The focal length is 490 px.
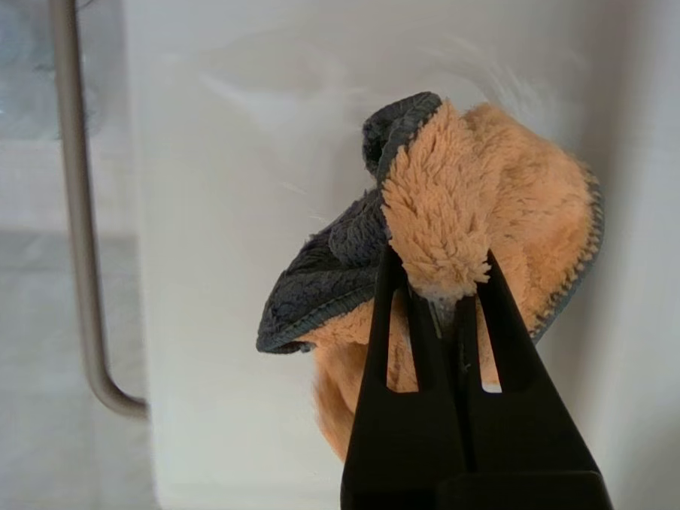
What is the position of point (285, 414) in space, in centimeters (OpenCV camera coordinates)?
(-3.1, 9.4, 29.0)

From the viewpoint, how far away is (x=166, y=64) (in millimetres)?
276

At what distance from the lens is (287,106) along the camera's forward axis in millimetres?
273

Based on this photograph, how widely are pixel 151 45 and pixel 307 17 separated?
0.278 ft

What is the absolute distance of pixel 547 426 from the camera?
7.3 centimetres

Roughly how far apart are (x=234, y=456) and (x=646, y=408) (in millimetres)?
254

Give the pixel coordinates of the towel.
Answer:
(496,192)

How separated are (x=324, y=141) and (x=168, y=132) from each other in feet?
0.28

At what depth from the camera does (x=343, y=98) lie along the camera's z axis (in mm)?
268

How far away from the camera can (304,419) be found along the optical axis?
28.9 centimetres

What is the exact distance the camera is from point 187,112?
277 millimetres

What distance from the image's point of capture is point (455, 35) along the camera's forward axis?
0.26 metres

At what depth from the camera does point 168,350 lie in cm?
29.0

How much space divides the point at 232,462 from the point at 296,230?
0.14m

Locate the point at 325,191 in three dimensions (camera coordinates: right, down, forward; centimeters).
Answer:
(-0.7, -3.5, 27.3)
